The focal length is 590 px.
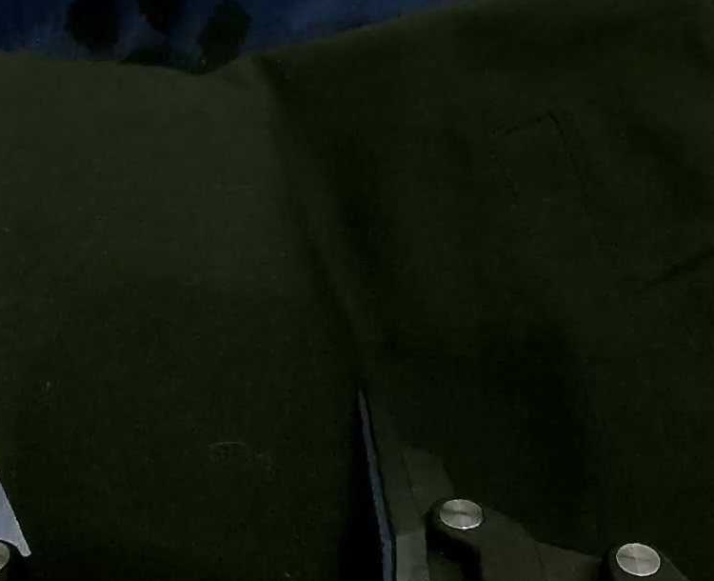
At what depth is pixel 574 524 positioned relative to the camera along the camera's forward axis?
12.0 centimetres

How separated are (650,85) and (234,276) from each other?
136 millimetres

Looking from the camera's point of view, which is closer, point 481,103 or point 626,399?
point 626,399

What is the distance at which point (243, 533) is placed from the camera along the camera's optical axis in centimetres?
8.8

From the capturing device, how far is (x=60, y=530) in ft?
0.252

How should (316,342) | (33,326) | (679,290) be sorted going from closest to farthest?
(33,326) < (316,342) < (679,290)

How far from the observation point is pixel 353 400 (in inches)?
4.39

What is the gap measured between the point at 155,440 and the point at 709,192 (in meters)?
0.155

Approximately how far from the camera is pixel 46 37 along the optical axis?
0.171 meters

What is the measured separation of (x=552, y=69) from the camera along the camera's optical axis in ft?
0.510

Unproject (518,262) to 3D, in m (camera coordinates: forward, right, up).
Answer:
(0.138, 0.039, 0.006)

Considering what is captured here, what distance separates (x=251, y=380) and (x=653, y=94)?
14.3 cm

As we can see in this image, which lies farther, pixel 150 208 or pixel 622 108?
pixel 622 108

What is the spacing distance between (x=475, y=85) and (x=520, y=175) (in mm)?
29

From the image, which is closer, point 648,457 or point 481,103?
point 648,457

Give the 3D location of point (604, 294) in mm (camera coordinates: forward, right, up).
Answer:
(136, 62, -2)

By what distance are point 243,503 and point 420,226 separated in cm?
7.8

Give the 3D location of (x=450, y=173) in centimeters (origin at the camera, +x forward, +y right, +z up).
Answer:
(14.6, 2.4, 2.9)

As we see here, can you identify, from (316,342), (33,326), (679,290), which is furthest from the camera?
(679,290)

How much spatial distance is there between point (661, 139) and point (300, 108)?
0.344 feet

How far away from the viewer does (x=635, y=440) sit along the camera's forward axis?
0.411ft

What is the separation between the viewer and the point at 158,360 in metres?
0.099

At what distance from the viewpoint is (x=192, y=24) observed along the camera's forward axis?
18.5 cm
